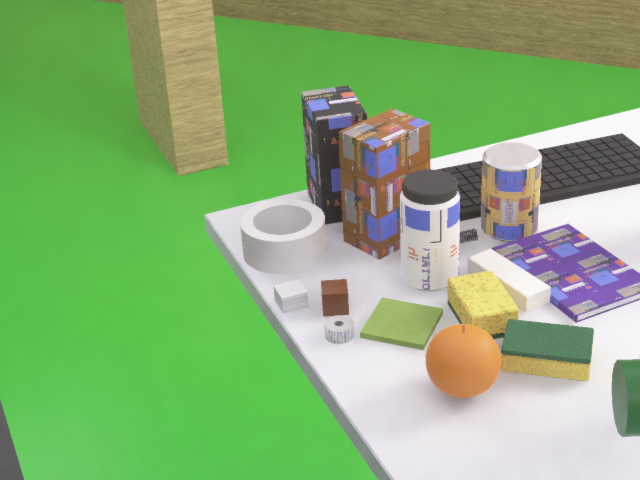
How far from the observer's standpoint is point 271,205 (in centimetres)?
149.2

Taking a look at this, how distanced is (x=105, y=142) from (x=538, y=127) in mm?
1491

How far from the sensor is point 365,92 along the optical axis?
13.897 feet

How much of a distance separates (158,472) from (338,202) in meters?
1.20

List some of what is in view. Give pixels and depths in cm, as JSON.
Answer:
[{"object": "can", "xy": [510, 191], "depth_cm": 143.5}, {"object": "jar", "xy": [429, 229], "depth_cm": 133.6}]

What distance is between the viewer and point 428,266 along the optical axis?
1.36 meters

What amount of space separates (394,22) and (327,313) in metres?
3.46

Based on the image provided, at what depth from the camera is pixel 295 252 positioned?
1.42m

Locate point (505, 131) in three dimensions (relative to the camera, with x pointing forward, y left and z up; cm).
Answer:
(389.7, -63.0, 36.9)

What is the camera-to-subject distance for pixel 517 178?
142.5 cm

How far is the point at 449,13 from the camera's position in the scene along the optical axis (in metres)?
4.53

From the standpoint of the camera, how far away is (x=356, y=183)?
4.688 ft

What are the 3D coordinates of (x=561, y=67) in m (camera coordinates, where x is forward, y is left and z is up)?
(4.347, -0.915, 0.654)

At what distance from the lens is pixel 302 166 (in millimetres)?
3748

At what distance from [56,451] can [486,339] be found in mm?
1649

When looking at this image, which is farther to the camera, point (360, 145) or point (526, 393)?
point (360, 145)

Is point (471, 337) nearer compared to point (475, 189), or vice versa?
point (471, 337)
